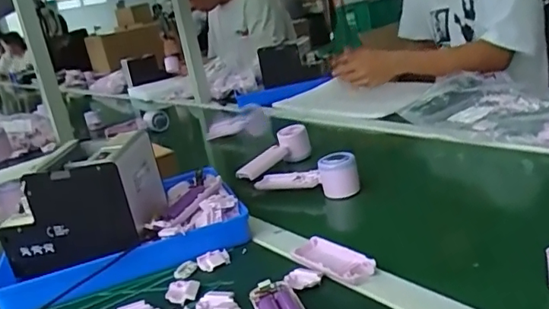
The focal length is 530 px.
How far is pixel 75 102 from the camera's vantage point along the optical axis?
250.6cm

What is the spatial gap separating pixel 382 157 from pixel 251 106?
0.326m

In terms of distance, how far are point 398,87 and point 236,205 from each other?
2.292 ft

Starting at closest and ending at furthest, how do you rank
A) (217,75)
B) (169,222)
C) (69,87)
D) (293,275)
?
(293,275) < (169,222) < (217,75) < (69,87)

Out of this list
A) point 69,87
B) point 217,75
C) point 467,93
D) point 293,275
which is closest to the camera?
point 293,275

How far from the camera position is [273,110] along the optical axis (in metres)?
1.344

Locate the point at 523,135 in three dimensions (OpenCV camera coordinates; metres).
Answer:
(0.382, -0.030, 0.811)

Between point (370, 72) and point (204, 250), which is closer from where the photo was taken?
point (204, 250)

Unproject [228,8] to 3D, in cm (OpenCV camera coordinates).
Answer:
(-17.8, -56.2, 204.3)

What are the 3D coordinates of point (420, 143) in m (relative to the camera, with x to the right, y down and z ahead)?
(0.311, -0.024, 1.130)

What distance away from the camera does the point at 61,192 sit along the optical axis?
24.69 inches

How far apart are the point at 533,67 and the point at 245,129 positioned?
0.691m

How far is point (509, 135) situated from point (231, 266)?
1.589 ft

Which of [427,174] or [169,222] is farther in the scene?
[427,174]

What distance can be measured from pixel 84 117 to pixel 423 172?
2.994ft

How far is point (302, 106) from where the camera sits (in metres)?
1.377

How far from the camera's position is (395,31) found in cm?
157.9

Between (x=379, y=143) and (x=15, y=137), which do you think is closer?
(x=379, y=143)

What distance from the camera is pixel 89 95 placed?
2.312 metres

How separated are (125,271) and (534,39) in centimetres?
103.7

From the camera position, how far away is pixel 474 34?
1.241 metres

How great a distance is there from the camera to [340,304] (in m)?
0.540

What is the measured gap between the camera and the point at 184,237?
654 millimetres
